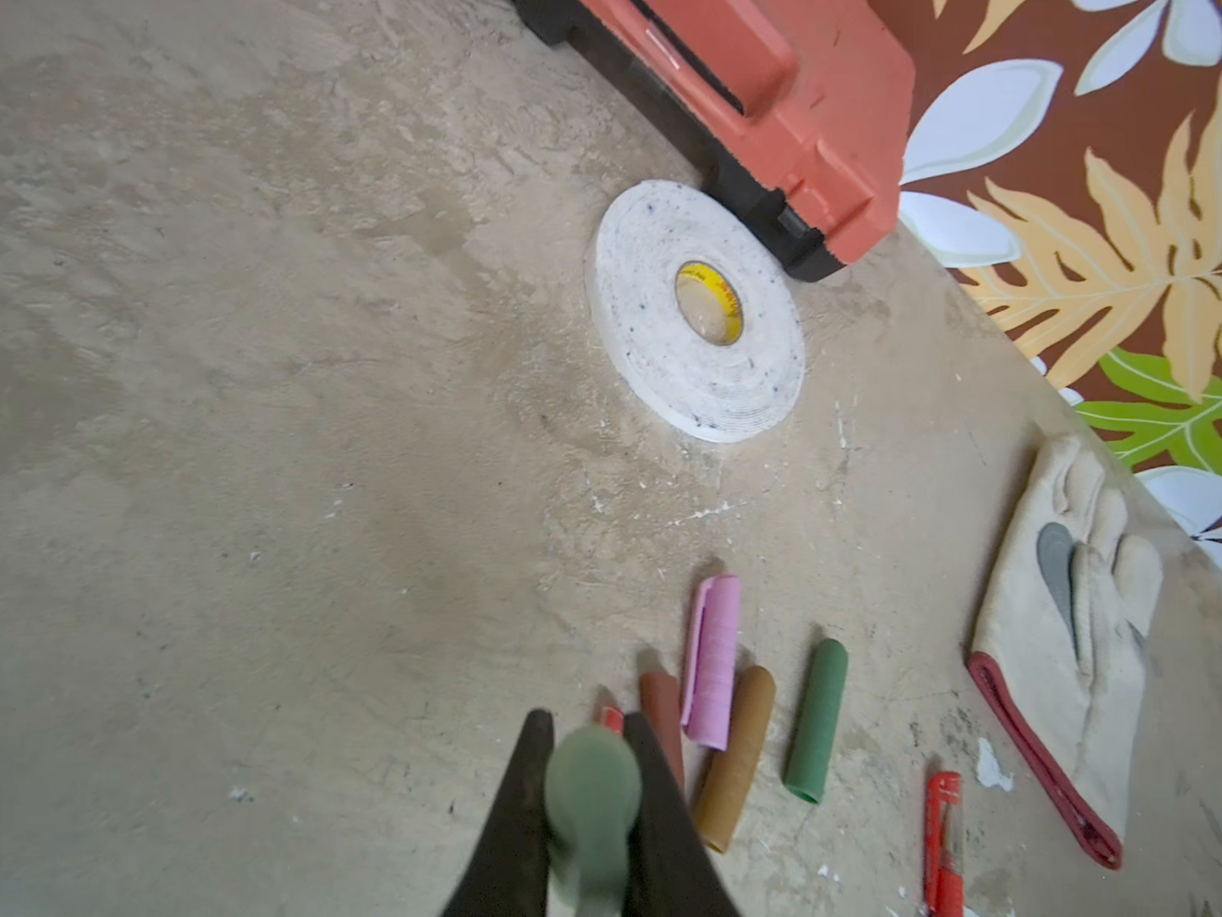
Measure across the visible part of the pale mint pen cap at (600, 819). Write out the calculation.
Physical size: about 1.1 cm
Edge pixels: (546, 819), (635, 819)
Apparent size = 635 - 546 = 89 px
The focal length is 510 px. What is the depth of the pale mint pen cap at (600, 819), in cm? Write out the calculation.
Depth = focal length * physical size / apparent size = 510 * 1.1 / 89 = 6.3 cm
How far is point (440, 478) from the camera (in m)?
0.166
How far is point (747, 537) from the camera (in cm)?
22.0
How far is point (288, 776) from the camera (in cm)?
12.7
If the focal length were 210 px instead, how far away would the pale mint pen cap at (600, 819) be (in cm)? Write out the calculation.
Depth = focal length * physical size / apparent size = 210 * 1.1 / 89 = 2.6 cm
